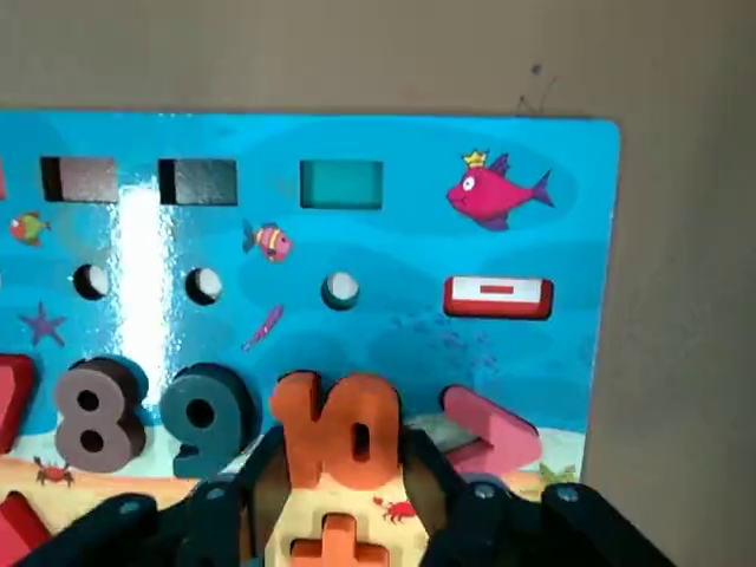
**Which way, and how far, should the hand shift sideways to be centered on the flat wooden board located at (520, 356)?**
It comes to 5.3 cm right.

